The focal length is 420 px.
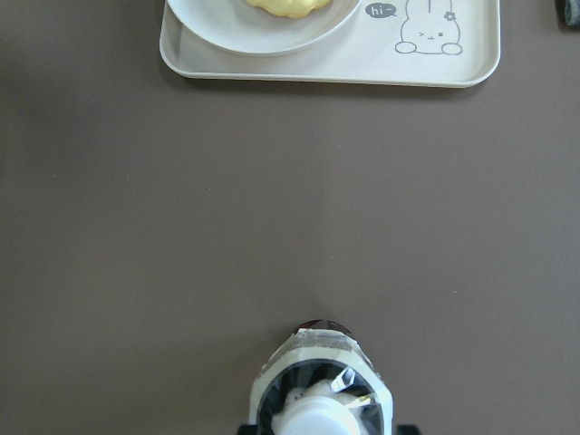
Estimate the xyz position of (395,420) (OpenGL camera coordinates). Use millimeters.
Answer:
(81, -160, -326)

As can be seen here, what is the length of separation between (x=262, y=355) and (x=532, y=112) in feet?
1.02

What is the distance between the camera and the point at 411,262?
347 millimetres

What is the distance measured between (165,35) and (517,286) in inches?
15.04

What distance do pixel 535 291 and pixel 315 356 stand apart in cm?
24.0

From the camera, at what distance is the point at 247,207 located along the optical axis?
0.36 meters

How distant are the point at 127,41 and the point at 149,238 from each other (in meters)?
0.20

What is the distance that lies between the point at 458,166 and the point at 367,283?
12.7cm

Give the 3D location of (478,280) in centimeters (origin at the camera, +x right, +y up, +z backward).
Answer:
(15.2, -5.2, -34.1)

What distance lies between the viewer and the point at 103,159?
38.3cm

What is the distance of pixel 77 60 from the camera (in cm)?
40.4

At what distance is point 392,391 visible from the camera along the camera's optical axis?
0.33m

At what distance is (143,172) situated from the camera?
1.240 feet

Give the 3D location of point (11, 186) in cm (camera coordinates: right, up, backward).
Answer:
(-25.7, 2.8, -38.4)

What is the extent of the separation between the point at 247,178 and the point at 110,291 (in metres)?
0.15

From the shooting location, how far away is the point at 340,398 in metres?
0.17

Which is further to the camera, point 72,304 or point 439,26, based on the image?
point 439,26

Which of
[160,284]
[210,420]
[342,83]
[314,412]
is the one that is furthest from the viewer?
[342,83]

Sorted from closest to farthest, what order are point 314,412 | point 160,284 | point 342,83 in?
point 314,412 → point 160,284 → point 342,83

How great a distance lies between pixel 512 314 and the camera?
1.098ft

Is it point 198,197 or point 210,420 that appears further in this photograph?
point 198,197

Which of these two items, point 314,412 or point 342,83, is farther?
point 342,83

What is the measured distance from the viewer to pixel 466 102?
370 millimetres
